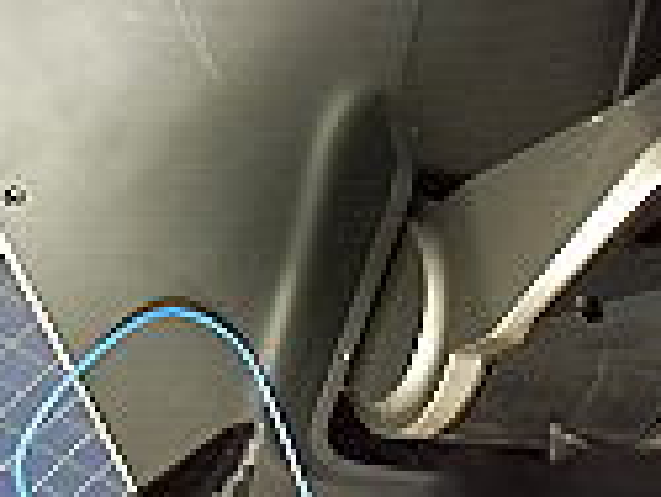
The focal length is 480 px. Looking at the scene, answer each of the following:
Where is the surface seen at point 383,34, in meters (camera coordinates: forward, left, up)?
(0.268, -0.029, 0.119)

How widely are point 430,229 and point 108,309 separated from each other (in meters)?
0.173

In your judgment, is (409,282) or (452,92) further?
(452,92)

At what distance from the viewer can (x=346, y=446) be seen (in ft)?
0.951

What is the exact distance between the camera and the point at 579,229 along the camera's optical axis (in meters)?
0.174

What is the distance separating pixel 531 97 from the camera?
0.335m

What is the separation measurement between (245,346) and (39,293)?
0.367 feet

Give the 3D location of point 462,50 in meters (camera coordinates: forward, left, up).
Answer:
(0.315, -0.086, 0.129)

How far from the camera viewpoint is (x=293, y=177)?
0.266m

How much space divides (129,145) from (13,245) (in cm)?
7.5

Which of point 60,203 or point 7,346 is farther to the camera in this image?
point 7,346

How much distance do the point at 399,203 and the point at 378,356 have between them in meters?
0.080

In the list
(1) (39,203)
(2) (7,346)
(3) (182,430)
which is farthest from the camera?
(2) (7,346)

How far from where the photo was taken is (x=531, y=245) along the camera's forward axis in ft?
0.608

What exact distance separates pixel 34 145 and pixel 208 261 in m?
0.101

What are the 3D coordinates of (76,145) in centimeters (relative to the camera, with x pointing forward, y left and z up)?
(22.8, 12.4, 5.1)

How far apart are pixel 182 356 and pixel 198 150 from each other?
11.5 cm

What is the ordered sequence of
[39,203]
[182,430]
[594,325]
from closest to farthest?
[594,325]
[39,203]
[182,430]

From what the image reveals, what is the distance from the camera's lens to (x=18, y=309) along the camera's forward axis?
1.763ft

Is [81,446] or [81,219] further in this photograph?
[81,446]

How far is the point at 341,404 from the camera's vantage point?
0.957ft

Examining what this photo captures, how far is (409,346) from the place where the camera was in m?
0.224

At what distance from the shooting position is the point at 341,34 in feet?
0.853
